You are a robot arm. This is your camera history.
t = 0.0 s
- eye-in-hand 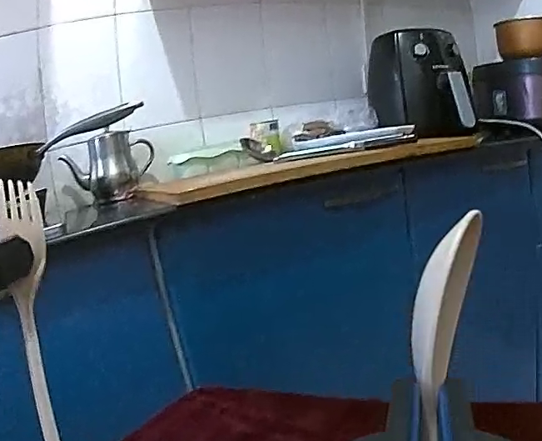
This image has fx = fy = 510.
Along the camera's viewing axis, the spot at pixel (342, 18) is 55.1 in out.
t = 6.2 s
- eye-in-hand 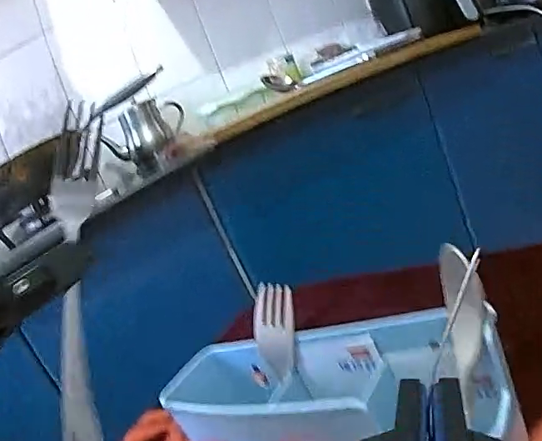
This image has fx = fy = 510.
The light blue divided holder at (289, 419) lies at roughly 8.6 in from the camera.
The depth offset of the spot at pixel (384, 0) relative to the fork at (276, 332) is 36.7 in.
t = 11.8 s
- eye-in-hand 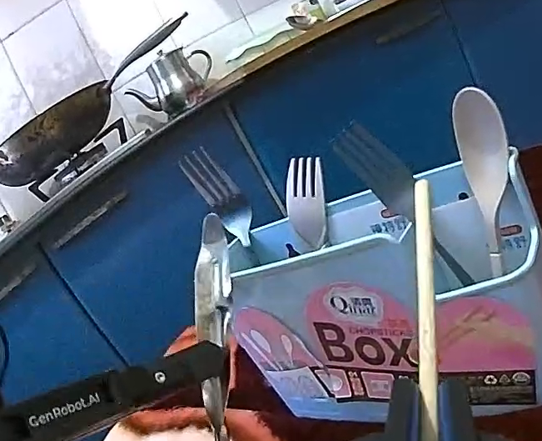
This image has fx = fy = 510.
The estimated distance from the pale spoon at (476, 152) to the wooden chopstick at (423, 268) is 4.3 in.
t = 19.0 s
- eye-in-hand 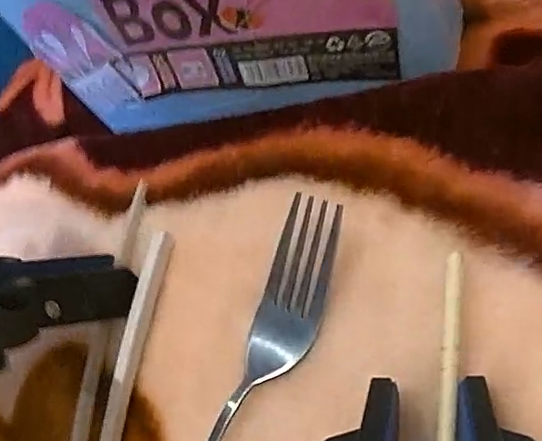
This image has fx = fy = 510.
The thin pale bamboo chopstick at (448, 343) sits 4.6 in from the camera.
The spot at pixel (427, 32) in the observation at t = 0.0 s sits 45.4 in from the camera.
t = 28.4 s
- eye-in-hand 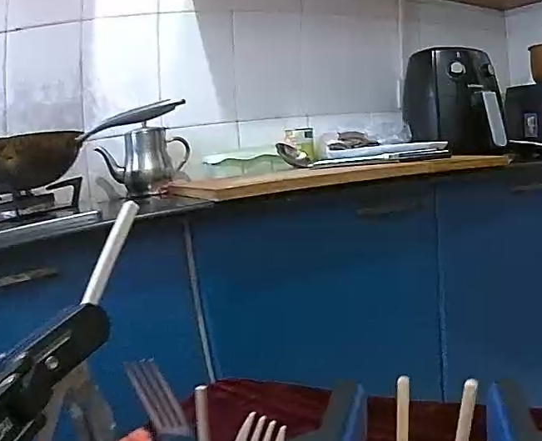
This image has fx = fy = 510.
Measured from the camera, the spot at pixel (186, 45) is 48.7 in away.
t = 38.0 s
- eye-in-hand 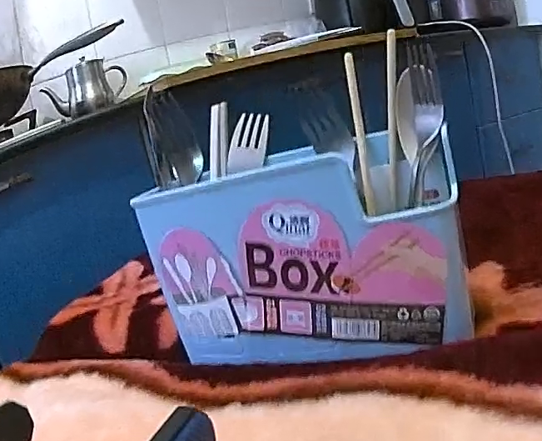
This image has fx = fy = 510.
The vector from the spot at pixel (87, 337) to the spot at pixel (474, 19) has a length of 53.5 in.
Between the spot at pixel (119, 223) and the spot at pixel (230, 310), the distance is 23.4 in.
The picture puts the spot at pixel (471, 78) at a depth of 48.6 in.
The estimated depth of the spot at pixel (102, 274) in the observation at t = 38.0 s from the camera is 32.7 in.
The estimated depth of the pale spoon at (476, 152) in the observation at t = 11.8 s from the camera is 8.8 in.
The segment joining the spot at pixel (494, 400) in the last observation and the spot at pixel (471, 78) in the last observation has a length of 47.6 in.
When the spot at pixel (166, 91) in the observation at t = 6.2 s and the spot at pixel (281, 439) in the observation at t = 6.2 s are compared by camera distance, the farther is the spot at pixel (166, 91) in the observation at t = 6.2 s.
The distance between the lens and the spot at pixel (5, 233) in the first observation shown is 8.2 in.
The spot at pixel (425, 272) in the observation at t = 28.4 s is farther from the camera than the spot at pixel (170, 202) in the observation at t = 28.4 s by 5.1 in.
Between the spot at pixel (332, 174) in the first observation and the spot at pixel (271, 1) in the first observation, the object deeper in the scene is the spot at pixel (271, 1) in the first observation.
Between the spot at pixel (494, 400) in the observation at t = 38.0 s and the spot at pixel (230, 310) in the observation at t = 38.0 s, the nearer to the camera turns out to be the spot at pixel (494, 400) in the observation at t = 38.0 s.
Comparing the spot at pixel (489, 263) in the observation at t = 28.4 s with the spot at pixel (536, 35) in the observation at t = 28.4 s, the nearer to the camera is the spot at pixel (489, 263) in the observation at t = 28.4 s.
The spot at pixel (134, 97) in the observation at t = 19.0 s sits 9.0 in from the camera.
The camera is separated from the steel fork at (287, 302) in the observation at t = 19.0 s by 5.9 in.
